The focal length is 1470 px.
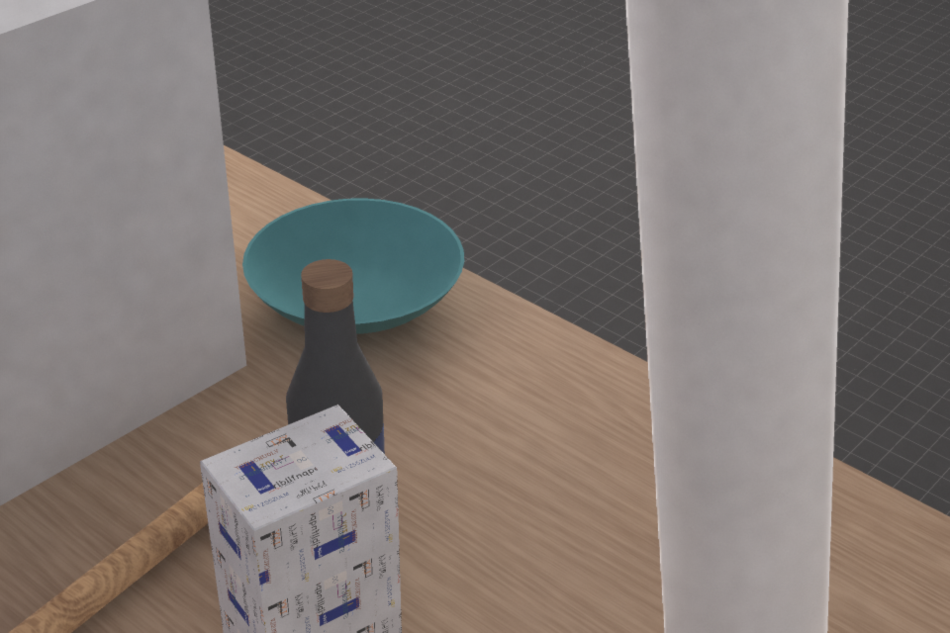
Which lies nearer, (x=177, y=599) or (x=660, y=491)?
(x=660, y=491)

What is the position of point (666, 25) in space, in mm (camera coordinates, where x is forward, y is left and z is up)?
(400, -52, 79)

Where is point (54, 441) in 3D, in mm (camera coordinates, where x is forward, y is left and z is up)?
(1039, 298, -89)

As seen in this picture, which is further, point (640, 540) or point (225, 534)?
point (640, 540)

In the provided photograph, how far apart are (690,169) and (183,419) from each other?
29.39 inches

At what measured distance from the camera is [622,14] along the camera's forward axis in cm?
320.7

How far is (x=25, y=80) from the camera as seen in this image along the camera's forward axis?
0.89 metres

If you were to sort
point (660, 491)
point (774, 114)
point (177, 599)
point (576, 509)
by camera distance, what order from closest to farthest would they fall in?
point (774, 114)
point (660, 491)
point (177, 599)
point (576, 509)

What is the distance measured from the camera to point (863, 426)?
83.30 inches

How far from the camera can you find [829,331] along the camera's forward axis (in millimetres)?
467

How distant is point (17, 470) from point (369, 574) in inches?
12.63

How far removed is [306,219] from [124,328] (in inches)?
10.32

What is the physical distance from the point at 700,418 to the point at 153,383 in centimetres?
68.6

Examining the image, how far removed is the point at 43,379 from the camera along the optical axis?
1.01m

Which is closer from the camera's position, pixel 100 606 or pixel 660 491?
pixel 660 491

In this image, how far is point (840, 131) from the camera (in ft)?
1.42

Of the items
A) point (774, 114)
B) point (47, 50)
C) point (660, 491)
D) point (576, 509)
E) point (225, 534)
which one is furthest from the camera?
point (576, 509)

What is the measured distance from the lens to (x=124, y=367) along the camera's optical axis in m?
1.06

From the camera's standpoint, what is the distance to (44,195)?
94.0cm

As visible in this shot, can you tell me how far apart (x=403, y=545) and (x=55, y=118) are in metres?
0.36

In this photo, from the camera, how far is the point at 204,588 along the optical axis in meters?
0.97

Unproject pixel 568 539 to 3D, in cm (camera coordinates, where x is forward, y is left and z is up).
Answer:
(100.7, -6.4, -15.3)

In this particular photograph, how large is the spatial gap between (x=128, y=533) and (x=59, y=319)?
154 mm
